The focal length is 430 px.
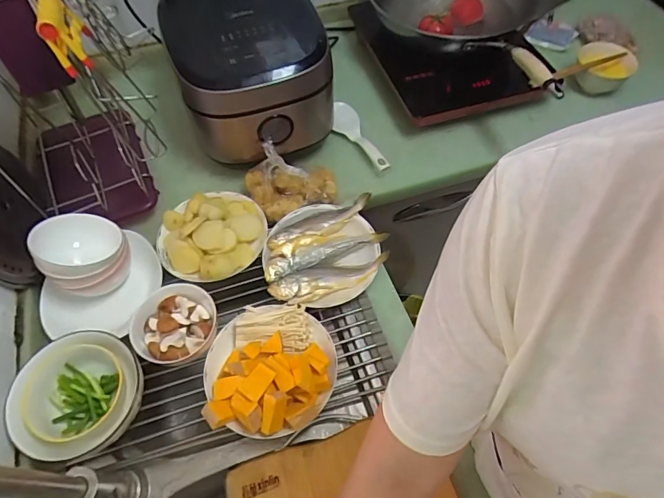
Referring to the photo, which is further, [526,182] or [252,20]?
[252,20]

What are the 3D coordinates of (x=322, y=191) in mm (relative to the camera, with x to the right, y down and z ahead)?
(-17, -102, 764)

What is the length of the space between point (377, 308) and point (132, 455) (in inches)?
15.49

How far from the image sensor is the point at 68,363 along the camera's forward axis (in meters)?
0.562

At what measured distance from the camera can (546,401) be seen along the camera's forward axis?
254 mm

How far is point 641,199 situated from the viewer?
0.672 feet

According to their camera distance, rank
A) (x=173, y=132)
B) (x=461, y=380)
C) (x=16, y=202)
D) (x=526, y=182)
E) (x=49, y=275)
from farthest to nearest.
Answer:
1. (x=173, y=132)
2. (x=16, y=202)
3. (x=49, y=275)
4. (x=461, y=380)
5. (x=526, y=182)

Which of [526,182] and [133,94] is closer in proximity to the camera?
[526,182]

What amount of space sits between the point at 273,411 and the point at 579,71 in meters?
0.903

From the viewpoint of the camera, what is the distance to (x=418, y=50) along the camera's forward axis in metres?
0.852

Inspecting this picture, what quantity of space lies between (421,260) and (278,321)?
0.691 m

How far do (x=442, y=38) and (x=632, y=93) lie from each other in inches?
18.10

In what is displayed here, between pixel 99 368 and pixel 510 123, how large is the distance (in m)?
0.865

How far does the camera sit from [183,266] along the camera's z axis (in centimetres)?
67.5

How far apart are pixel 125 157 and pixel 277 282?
308 mm

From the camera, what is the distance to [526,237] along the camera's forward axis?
0.758 feet

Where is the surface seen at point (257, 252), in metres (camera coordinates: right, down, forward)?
(-0.120, 0.006, 0.700)

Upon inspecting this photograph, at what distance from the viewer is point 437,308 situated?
11.21 inches

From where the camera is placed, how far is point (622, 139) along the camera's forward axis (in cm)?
21.5

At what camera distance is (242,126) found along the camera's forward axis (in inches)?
27.36

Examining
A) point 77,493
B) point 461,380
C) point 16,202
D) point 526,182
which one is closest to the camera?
point 526,182

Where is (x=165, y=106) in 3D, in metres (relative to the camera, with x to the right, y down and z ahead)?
(-0.368, -0.314, 0.955)

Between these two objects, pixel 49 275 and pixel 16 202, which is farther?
pixel 16 202
